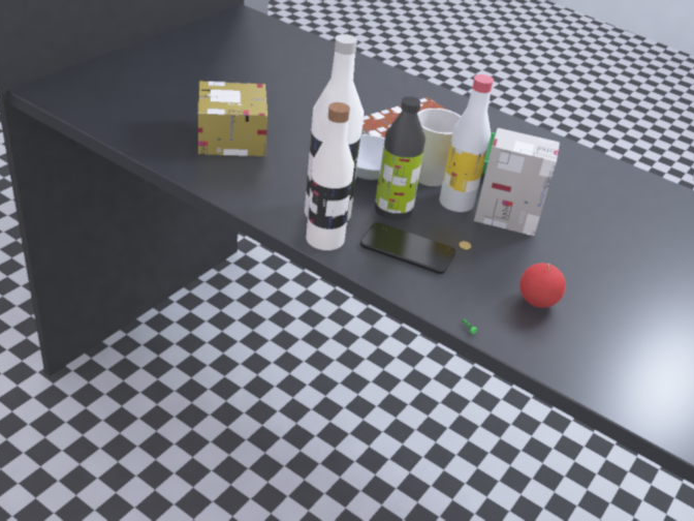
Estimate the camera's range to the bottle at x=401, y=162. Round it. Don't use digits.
one hundred thirty-one centimetres
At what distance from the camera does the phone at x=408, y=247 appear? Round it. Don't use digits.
one hundred thirty-one centimetres
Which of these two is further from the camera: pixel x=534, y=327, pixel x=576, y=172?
pixel x=576, y=172
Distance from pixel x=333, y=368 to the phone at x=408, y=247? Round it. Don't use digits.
ninety-one centimetres
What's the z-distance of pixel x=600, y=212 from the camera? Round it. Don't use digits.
one hundred forty-six centimetres
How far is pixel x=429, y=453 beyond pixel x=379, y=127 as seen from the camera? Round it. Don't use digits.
thirty-nine centimetres
